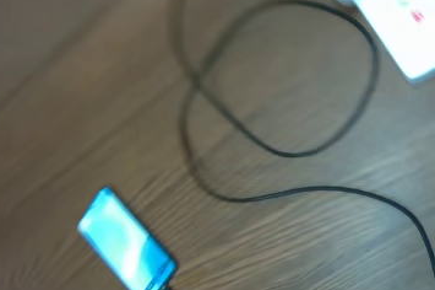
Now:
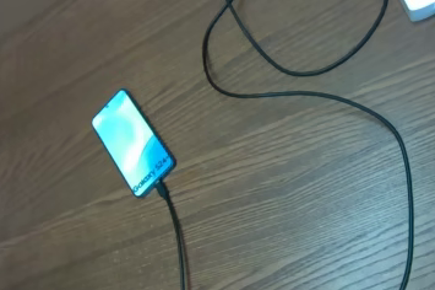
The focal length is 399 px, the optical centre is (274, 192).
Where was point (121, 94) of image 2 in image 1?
[105, 192]
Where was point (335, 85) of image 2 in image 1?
[335, 165]
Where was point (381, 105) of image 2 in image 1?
[391, 184]
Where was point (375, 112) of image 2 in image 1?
[385, 196]
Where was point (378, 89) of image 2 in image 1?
[384, 166]
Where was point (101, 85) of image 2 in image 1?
[80, 182]
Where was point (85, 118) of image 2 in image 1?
[71, 221]
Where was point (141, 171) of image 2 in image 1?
[143, 278]
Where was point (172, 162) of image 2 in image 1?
[174, 265]
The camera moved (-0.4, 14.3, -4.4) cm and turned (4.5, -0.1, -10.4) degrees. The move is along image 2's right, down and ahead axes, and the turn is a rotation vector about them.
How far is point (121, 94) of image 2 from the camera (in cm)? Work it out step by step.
In image 1: (105, 192)
Lens distortion: small
With the camera's turn undone = (105, 192) rotated by (-4.5, 0.1, 10.4) degrees = (106, 193)
Disparity in y = 193 − 94 = 99 px
Pixels from centre = 193 − 192 = 1 px
Depth = (focal length × move down − pixels from centre × move ahead) ÷ disparity = (399 × 14.3 − 1 × (-4.4)) ÷ 99 = (5705.7 − (-4.4)) ÷ 99 = 5710.1 ÷ 99 = 57.7 cm
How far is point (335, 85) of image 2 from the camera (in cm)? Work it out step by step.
In image 1: (335, 165)
Lens distortion: small
With the camera's turn undone = (335, 165) rotated by (-4.5, 0.1, 10.4) degrees = (337, 208)
Disparity in y = 208 − 85 = 123 px
Pixels from centre = 208 − 192 = 16 px
Depth = (focal length × move down − pixels from centre × move ahead) ÷ disparity = (399 × 14.3 − 16 × (-4.4)) ÷ 123 = (5705.7 − (-70.4)) ÷ 123 = 5776.1 ÷ 123 = 47.0 cm
